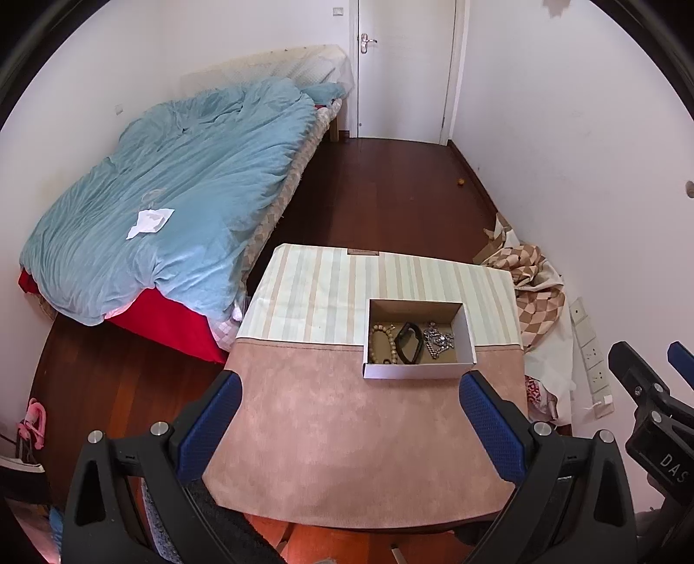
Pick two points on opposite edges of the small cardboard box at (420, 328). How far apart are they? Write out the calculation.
True span ~ 13.4 cm
Endpoints: (419, 379), (421, 301)
Span in pixels = sqrt((421 - 419)**2 + (379 - 301)**2) = 78 px
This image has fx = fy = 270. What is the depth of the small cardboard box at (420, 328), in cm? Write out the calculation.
Depth = focal length * true span / span in pixels = 270 * 13.4 / 78 = 46.4 cm
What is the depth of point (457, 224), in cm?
139.4
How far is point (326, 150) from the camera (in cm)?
198.7
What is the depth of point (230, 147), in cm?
75.2
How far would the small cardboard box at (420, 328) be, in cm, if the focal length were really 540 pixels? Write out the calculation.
Depth = focal length * true span / span in pixels = 540 * 13.4 / 78 = 92.8 cm
